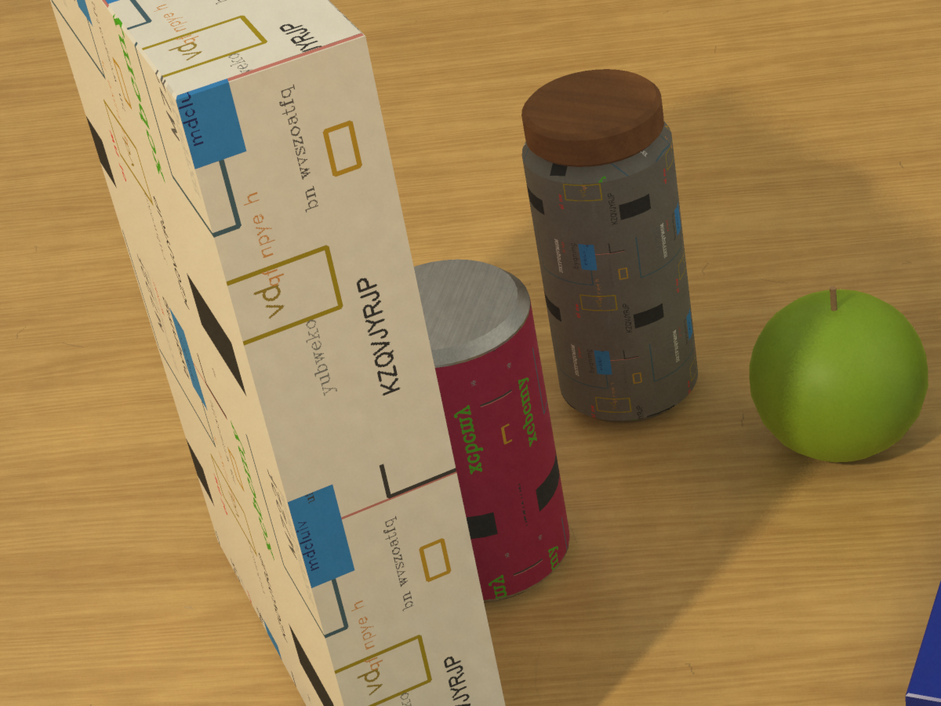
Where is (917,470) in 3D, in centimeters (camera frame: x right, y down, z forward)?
(17.9, 4.7, 77.0)

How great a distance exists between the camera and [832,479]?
77.3 cm

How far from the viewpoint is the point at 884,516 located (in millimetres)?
750

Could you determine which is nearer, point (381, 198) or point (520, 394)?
point (381, 198)

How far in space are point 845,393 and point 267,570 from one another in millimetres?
234

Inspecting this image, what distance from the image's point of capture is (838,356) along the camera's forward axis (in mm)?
741

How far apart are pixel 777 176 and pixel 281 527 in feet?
1.48

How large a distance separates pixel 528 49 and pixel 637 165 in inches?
15.37

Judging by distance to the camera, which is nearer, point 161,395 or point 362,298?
point 362,298

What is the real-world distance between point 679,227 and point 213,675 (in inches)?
10.19

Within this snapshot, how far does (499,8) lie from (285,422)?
2.208 feet

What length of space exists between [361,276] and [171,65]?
8.0 centimetres

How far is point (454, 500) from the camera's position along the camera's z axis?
589 millimetres

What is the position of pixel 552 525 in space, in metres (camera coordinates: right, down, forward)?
(0.032, 0.067, 0.739)

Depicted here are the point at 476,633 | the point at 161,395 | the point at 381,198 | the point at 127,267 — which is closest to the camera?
the point at 381,198

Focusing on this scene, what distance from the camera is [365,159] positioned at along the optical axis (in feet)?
1.70

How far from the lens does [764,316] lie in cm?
87.1

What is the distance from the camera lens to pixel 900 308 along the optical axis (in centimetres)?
86.0

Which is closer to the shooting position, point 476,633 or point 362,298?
point 362,298

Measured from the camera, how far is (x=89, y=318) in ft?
3.15

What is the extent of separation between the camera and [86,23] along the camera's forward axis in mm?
593

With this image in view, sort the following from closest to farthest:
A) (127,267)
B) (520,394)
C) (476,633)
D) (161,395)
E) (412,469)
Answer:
(412,469), (476,633), (520,394), (161,395), (127,267)

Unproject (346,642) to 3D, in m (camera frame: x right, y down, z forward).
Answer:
(-0.039, 0.091, 0.600)
